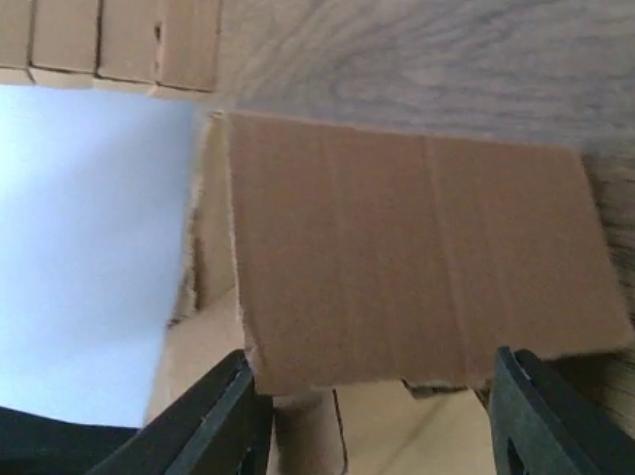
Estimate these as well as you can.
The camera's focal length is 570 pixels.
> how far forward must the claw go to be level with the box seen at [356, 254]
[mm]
Looking down the gripper's axis, the fingertips are behind the box seen at [356, 254] by 12 mm.
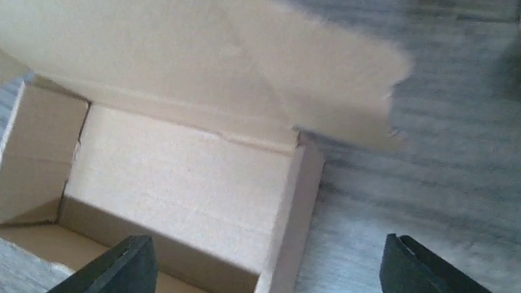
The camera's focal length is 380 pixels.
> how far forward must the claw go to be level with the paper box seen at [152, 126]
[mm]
Looking down the gripper's axis, the fingertips are behind the paper box seen at [152, 126] by 152 mm.
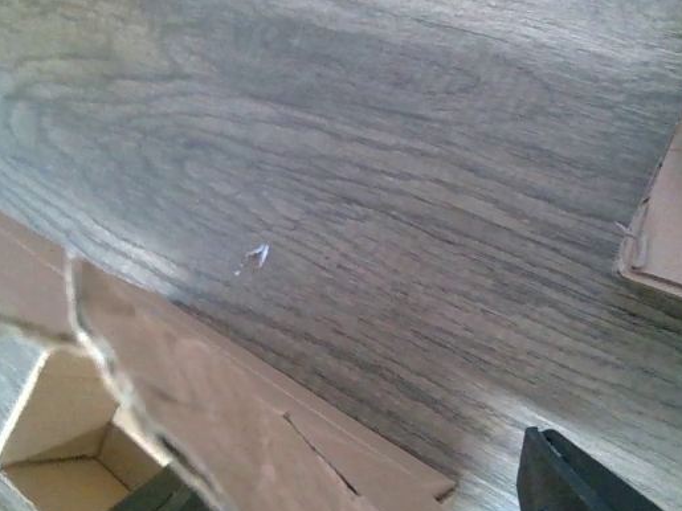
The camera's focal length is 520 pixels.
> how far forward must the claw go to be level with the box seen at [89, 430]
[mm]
Looking down the gripper's axis, the fingertips are behind the box seen at [89, 430] by 130 mm.
